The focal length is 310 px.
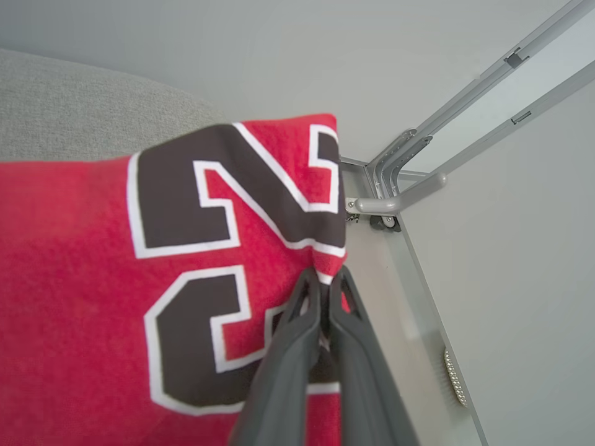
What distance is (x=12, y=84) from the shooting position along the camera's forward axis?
0.22 metres

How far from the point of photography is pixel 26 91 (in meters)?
0.22

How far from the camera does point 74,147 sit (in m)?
0.21

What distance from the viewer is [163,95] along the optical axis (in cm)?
28.5

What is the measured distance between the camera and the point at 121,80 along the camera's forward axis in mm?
270

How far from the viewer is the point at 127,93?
26.5 cm

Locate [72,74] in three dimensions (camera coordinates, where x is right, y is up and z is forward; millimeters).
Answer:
(-171, 113, 249)

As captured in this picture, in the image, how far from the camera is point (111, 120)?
242 mm

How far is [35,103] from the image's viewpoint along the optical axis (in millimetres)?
219

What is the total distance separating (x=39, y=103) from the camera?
0.22 meters
